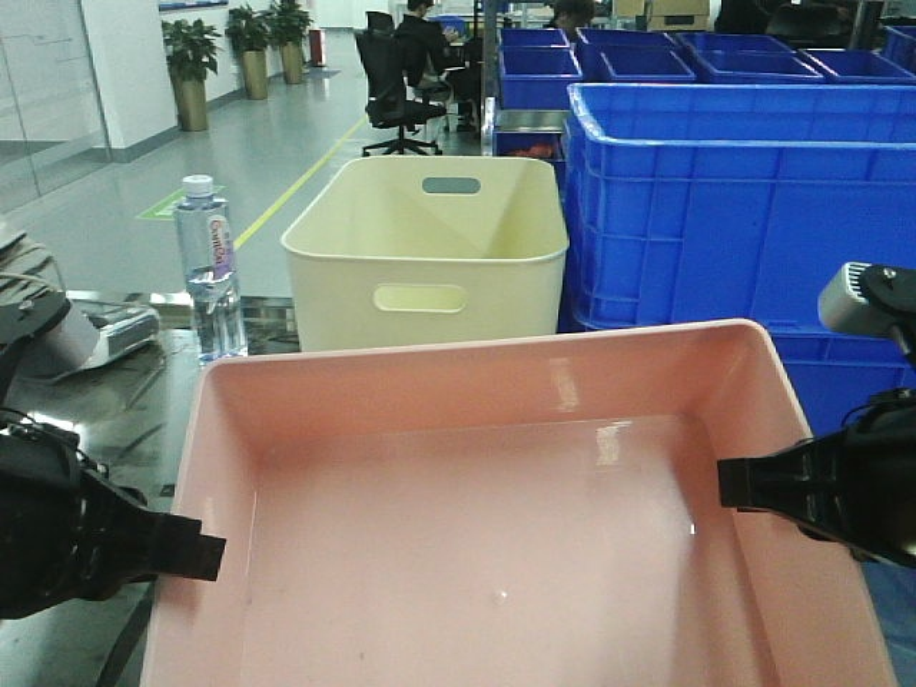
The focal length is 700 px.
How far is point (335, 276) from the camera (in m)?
0.604
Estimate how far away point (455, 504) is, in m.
0.450
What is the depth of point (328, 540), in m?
0.441
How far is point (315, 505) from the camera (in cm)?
45.3
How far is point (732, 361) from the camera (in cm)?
42.6
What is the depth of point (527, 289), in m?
0.595
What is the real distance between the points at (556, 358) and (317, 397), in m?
0.148
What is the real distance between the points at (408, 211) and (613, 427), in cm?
54.6
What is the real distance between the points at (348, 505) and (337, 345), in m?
0.218
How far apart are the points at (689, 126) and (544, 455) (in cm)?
54.8
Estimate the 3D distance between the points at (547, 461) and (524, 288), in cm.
18.1
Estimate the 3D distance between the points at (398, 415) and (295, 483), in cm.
8.1
